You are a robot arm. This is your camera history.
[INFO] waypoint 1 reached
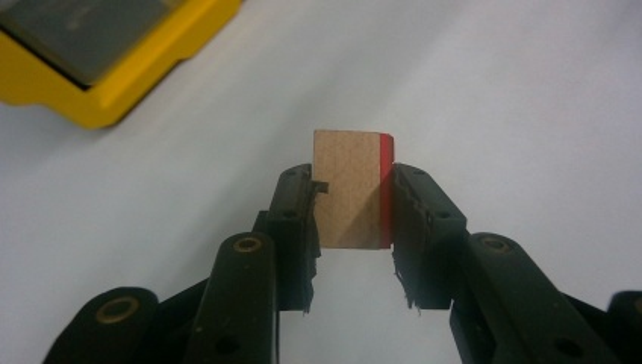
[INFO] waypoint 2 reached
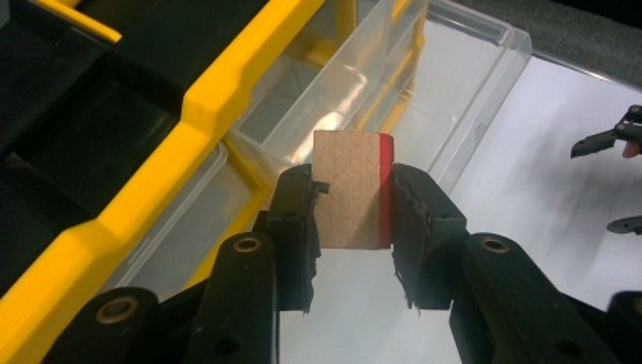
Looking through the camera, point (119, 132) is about 0.140 meters away.
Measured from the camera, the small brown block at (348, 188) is 0.088 meters away.
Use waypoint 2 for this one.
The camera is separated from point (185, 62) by 0.140 meters.
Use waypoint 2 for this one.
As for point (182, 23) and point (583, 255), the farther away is point (583, 255).
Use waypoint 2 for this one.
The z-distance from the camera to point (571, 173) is 0.418 meters.
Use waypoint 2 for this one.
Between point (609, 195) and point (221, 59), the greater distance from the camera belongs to point (609, 195).
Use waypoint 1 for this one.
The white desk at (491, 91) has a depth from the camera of 0.217 meters.
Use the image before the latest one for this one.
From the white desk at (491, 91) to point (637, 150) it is 0.097 meters.
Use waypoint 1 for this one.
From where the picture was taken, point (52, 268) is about 0.195 meters away.
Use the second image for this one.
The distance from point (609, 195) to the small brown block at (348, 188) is 0.471 meters.
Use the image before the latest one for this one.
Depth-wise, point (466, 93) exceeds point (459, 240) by 0.148 meters.
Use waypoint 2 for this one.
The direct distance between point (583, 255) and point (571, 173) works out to 0.104 meters.
